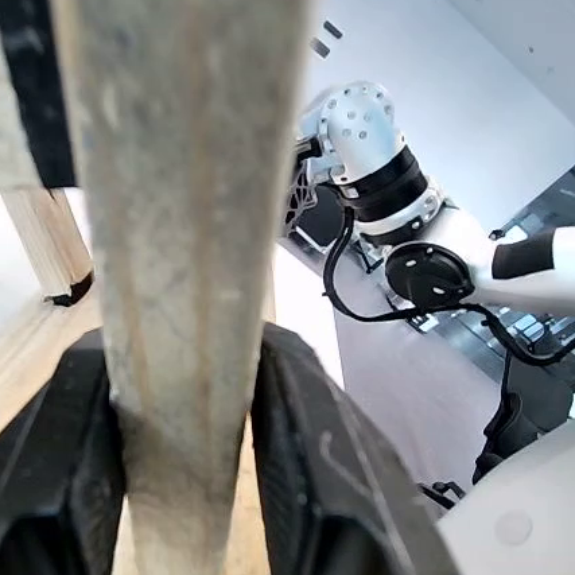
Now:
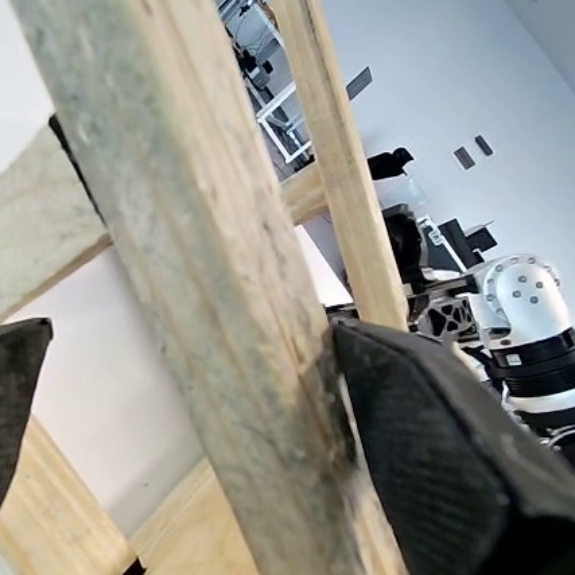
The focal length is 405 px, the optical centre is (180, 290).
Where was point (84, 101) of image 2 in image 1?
moved
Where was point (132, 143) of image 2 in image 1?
moved
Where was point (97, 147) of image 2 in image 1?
moved
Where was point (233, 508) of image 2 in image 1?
moved
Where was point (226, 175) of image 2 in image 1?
moved
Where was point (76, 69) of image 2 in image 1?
moved
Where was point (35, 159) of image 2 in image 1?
moved
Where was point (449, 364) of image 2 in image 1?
on the gripper
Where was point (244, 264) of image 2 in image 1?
moved
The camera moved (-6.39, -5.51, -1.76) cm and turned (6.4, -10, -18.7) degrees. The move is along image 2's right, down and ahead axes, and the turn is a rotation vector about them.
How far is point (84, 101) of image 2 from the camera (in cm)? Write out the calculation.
Same point in image 1: it moved, so can't triangulate
Estimated depth ≈ 7.0 cm
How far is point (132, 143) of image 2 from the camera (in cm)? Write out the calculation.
Same point in image 1: it moved, so can't triangulate
Estimated depth ≈ 7.0 cm
